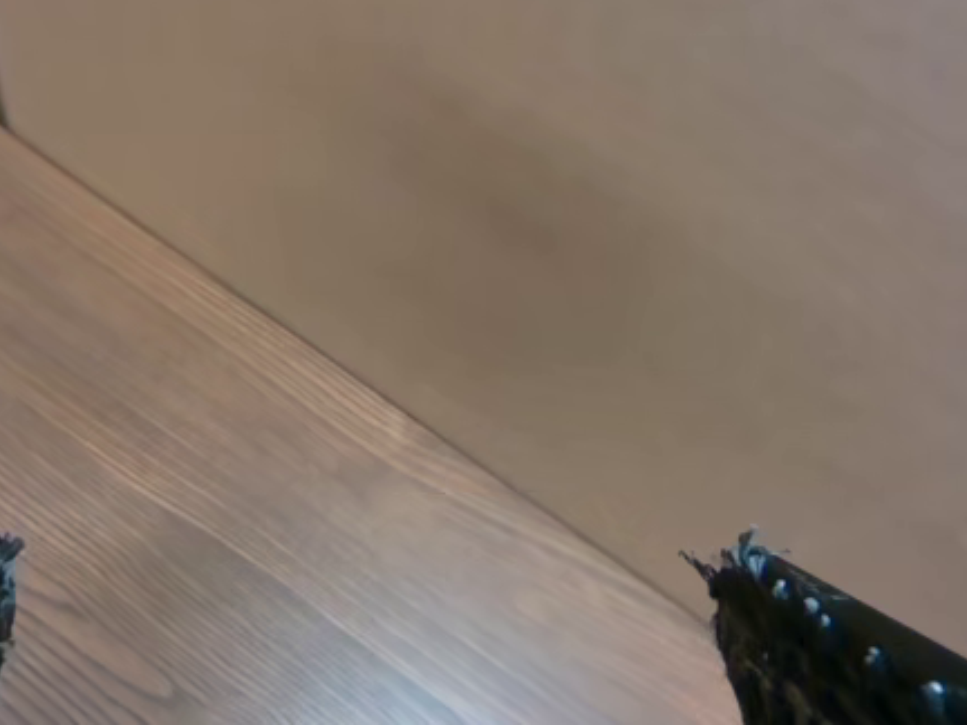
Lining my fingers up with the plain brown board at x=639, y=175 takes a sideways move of 124 millimeters right.
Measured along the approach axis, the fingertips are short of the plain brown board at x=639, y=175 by 270 millimeters.
